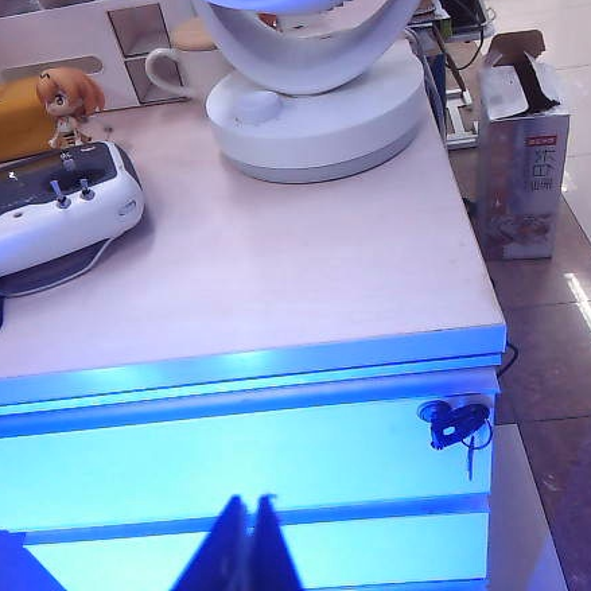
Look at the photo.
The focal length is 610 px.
**Where would you grab the mug, its left or right side, to pull it in toward the middle of the image?**
right

**Suppose the image is mirrored across its horizontal midline. Is the mug then right or left of centre?**
left

**Suppose a robot drags the cardboard box at [523, 112] a little to the left. Relative to the image, is that away from the centre or toward the centre?**
toward the centre

**After setting the jaws for the cardboard box at [523, 112] and then reaching for the mug, is the jaw gap too wide or too narrow?**
too wide

**If the arm's fingers were set just wide enough for the mug, would they be too narrow for the cardboard box at [523, 112]?**
yes

